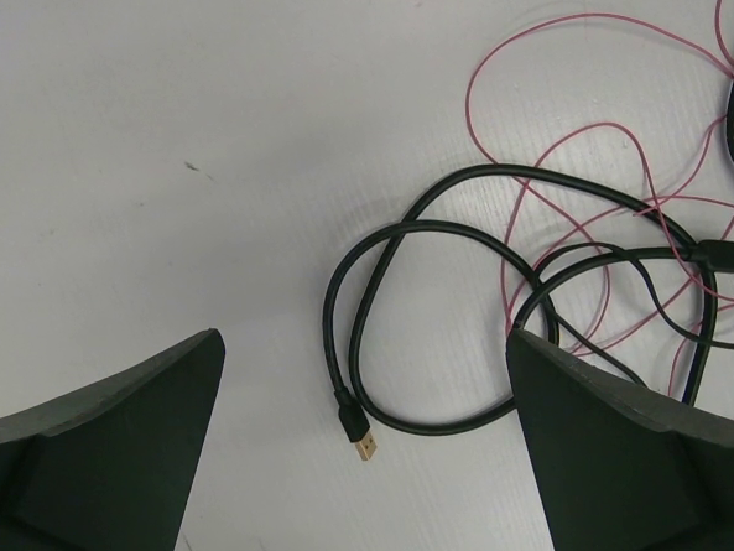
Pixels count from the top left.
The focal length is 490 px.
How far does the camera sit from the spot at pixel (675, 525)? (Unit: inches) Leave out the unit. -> 2.7
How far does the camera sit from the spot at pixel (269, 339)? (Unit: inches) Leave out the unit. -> 10.0
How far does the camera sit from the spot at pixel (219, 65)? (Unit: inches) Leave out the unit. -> 9.3
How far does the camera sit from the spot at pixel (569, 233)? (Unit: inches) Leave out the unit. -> 9.5
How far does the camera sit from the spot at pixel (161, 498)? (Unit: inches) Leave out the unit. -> 4.2
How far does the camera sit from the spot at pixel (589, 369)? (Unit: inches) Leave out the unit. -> 4.2
